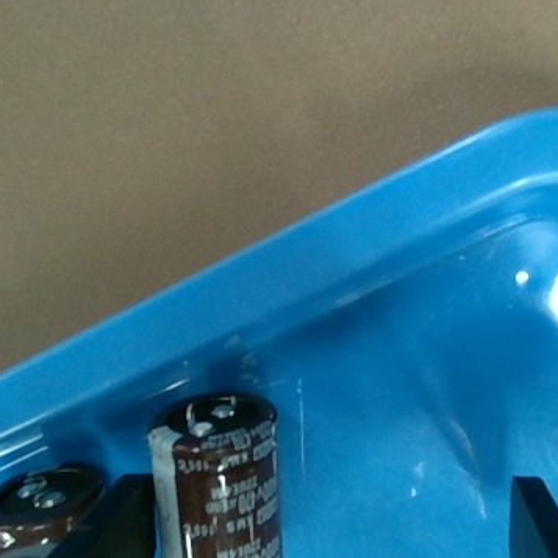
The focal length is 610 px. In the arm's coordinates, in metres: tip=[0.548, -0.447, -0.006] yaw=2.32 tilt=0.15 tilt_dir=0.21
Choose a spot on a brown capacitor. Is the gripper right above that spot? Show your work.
Brown capacitor: at (222, 505)
Spot straight below the gripper: (332, 509)
Gap right in the picture ~ -0.021 m
Gap up in the picture ~ 0.018 m
Picture right, in the arm's axes = (cos(yaw), sin(yaw)) = (cos(2.32), sin(2.32)) = (-0.681, 0.732)
Picture up, in the arm's axes = (-sin(yaw), cos(yaw)) = (-0.732, -0.681)
Move = gap right * picture right + gap up * picture up = -0.021 * (-0.681, 0.732) + 0.018 * (-0.732, -0.681) = (0.001, -0.028) m
Target = tip + move = (0.548, -0.447) + (0.001, -0.028) = (0.549, -0.475) m
Length of the move = sqrt(0.001**2 + (-0.028)**2) = 0.028 m
Lined up (within 0.02 m)? 0.028 >= 0.02, so no
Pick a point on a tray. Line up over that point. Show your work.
Tray: at (493, 163)
Spot straight below the gripper: (332, 509)
Gap right in the picture ~ 0.036 m
Gap up in the picture ~ 0.093 m
Picture right, in the arm's axes = (cos(yaw), sin(yaw)) = (cos(2.32), sin(2.32)) = (-0.681, 0.732)
Picture up, in the arm's axes = (-sin(yaw), cos(yaw)) = (-0.732, -0.681)
Move = gap right * picture right + gap up * picture up = 0.036 * (-0.681, 0.732) + 0.093 * (-0.732, -0.681) = (-0.093, -0.037) m
Target = tip + move = (0.548, -0.447) + (-0.093, -0.037) = (0.455, -0.484) m
Length of the move = sqrt((-0.093)**2 + (-0.037)**2) = 0.100 m
Lined up to begin with (within 0.02 m)? 0.100 >= 0.02, so no
